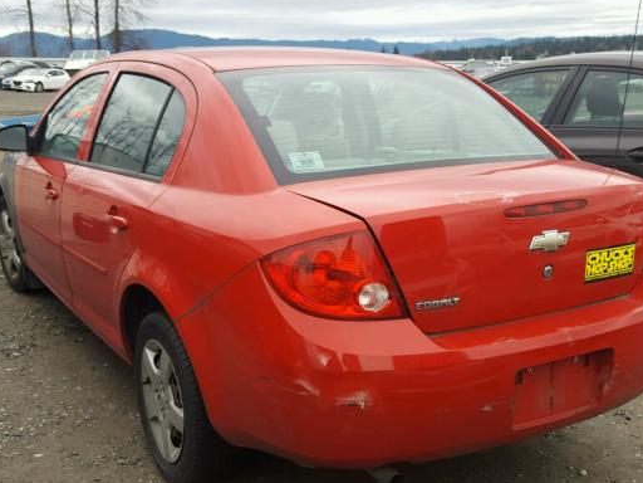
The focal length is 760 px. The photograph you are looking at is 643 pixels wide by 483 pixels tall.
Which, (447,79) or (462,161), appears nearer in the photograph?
(462,161)

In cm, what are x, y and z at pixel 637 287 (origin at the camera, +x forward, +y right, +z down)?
(261, 109, 16)

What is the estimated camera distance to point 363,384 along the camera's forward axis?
2085 millimetres

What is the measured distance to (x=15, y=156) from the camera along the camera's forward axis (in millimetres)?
4769

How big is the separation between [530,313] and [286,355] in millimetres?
781

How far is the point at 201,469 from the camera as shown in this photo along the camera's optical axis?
8.87ft

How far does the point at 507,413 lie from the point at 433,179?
31.1 inches

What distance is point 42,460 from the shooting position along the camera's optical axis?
3.09m

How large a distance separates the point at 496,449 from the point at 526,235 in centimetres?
124

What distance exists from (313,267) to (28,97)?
40.5 metres

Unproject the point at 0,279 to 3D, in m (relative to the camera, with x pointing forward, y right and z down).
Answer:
(5.72, -2.39, 0.29)

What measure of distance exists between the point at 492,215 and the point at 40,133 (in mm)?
3060

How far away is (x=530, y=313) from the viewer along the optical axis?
7.70 feet

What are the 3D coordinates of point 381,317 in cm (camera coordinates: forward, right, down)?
(217, 17, 22)

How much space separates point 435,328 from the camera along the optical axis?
2207 millimetres

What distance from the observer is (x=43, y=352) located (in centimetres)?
427

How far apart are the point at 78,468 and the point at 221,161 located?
1405mm

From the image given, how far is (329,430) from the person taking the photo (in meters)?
2.13

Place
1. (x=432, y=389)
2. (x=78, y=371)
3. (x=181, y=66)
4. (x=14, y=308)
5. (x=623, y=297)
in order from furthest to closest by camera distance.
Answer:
(x=14, y=308) → (x=78, y=371) → (x=181, y=66) → (x=623, y=297) → (x=432, y=389)

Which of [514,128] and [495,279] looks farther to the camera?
[514,128]

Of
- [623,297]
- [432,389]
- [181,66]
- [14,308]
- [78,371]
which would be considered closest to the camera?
[432,389]

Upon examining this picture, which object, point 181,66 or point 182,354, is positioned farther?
point 181,66

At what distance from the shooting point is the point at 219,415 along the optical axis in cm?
243
